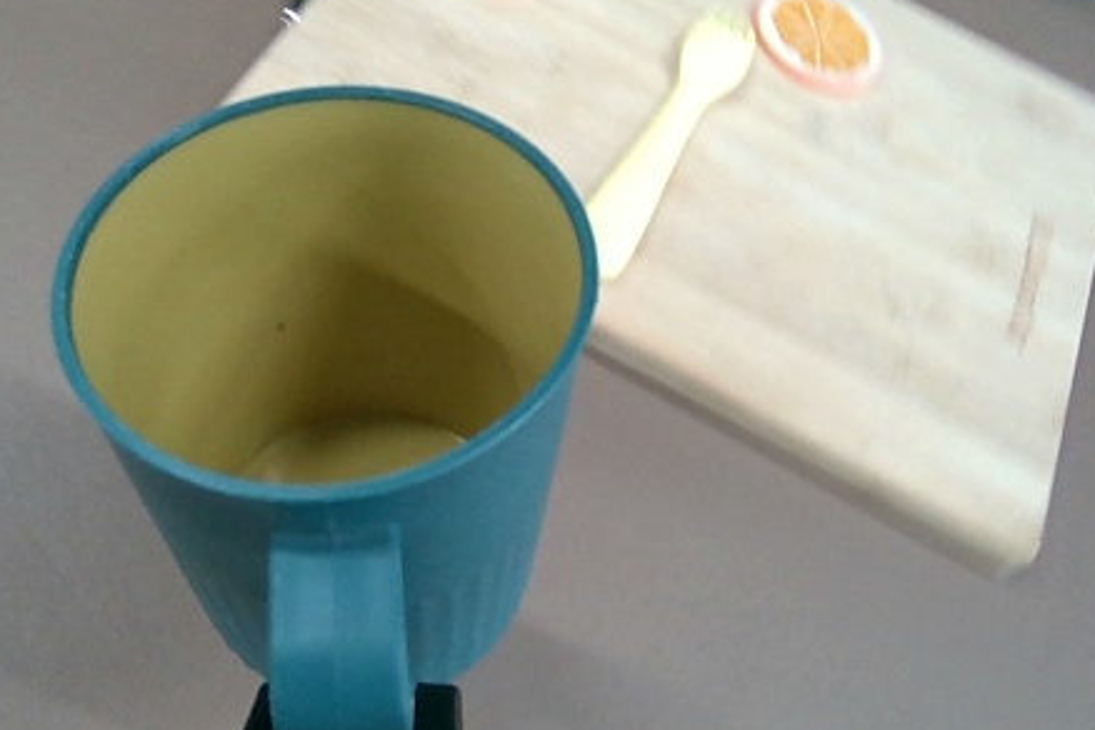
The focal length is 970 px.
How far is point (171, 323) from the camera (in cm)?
16.5
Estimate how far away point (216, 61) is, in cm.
37.6
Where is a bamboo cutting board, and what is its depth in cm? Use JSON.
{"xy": [856, 278], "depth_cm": 36.8}
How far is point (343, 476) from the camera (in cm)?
20.4
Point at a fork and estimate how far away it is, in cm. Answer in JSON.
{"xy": [718, 46], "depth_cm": 39.2}
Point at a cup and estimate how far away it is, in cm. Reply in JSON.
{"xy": [323, 301], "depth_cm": 18.5}
